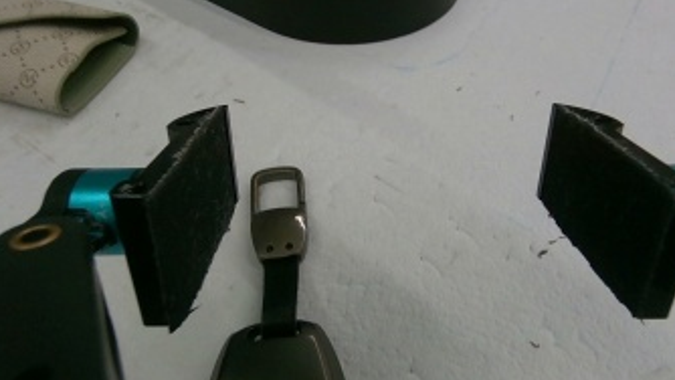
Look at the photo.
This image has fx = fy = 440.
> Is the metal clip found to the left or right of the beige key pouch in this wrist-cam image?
right
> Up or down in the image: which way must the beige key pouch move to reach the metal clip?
down
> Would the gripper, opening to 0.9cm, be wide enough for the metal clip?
no
